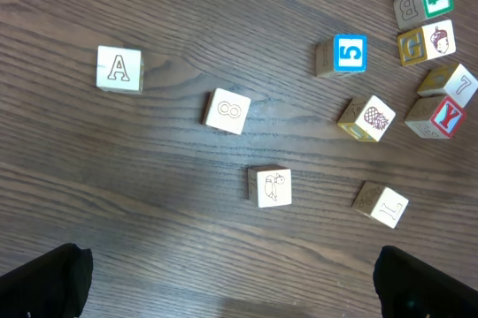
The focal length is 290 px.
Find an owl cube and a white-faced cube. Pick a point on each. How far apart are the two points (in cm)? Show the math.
Owl cube: pixel (427, 43), depth ≈ 25.4 cm
White-faced cube: pixel (120, 61), depth ≈ 20.8 cm
Gap in the image plane ≈ 25.9 cm
Depth gap = 25.4 - 20.8 = 4.6 cm
Total distance = sqrt(gap in the image plane^2 + depth gap^2) = sqrt(25.9^2 + 4.6^2) = 26.3 cm
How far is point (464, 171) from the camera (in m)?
0.31
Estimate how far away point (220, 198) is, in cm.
26.3
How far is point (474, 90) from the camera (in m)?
0.27
